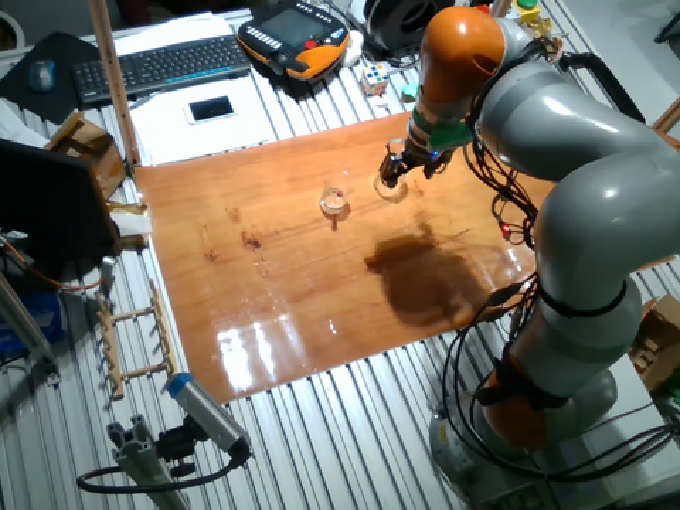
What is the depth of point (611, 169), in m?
0.725
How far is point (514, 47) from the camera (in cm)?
100.0
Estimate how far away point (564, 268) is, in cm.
73.9
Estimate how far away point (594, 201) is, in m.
0.702
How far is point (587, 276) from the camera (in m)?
0.734
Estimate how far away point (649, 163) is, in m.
0.717
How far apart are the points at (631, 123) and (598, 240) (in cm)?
19.2
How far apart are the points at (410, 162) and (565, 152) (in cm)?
45.6
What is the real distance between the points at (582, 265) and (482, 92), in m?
0.401
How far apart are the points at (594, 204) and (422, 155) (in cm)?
53.1
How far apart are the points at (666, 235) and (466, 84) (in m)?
0.405
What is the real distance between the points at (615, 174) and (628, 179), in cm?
1.4
